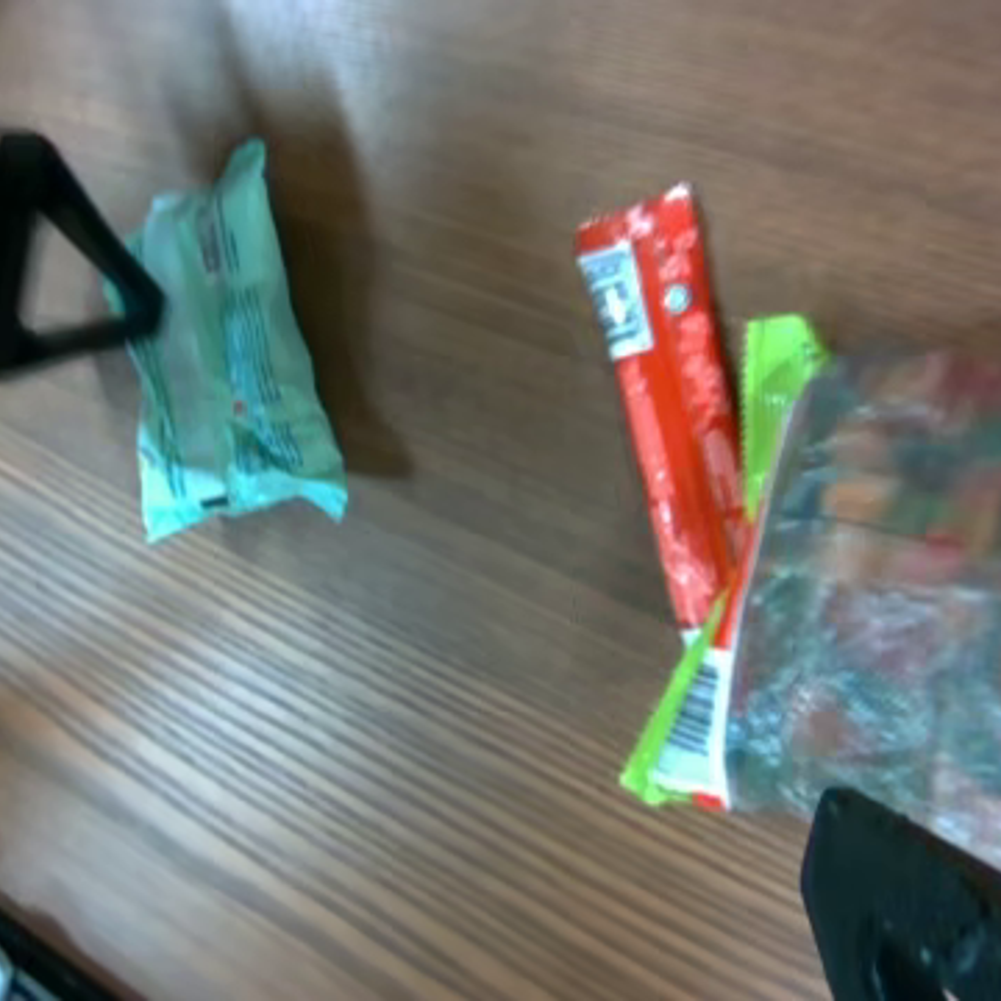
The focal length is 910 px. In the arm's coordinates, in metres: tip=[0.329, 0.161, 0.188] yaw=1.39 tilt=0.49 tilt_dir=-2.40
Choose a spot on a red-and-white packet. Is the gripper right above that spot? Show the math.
Red-and-white packet: pixel (643, 254)
Going straight down, the gripper lands at: (645, 528)
Error right in the image ≈ -0.003 m
Error up in the image ≈ 0.082 m
Image right, in the arm's axes = (cos(yaw), sin(yaw)) = (cos(1.39), sin(1.39)) = (0.180, 0.984)
Image up, in the arm's axes = (-sin(yaw), cos(yaw)) = (-0.984, 0.180)
Move = error right × image right + error up × image up = -0.003 × (0.180, 0.984) + 0.082 × (-0.984, 0.180) = (-0.081, 0.012) m
New position = tip + move = (0.329, 0.161) + (-0.081, 0.012) = (0.248, 0.173) m
Distance to move = √((-0.081)² + 0.012²) = 0.082 m
Lined up (within 0.02 m)? 0.082 ≥ 0.02, so no
